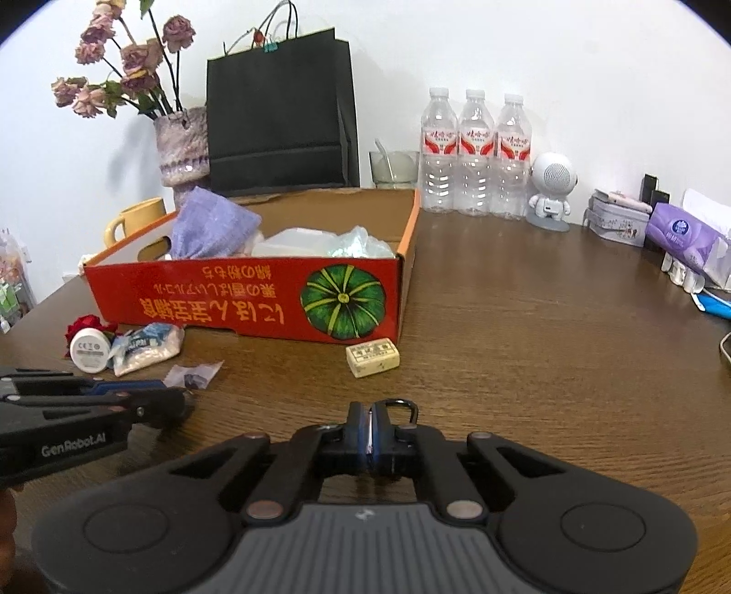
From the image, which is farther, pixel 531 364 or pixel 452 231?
pixel 452 231

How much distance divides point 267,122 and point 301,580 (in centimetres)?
58.9

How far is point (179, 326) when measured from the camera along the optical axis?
10.50 inches

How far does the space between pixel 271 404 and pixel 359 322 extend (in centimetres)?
8.2

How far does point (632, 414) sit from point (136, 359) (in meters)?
0.375

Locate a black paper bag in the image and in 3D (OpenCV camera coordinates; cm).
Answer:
[279,114], at (-14.1, -34.5, 45.5)

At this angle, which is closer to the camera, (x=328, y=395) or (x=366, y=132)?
(x=328, y=395)

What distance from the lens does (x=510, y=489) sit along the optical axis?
0.198ft

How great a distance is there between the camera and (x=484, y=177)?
0.512 meters

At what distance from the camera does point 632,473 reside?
0.139 m

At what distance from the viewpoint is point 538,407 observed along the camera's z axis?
19.2 cm

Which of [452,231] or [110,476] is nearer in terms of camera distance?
[110,476]

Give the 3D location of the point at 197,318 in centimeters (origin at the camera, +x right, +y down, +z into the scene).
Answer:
(-14.4, -0.9, 26.5)

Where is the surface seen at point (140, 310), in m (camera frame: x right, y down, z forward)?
(-0.218, -0.018, 0.275)

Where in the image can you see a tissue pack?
(685, 238)

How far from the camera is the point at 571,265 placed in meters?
0.375

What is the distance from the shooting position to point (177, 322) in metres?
0.273

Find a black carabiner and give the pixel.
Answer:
(405, 408)

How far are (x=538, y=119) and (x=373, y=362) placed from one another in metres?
0.553

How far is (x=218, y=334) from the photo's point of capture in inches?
10.69
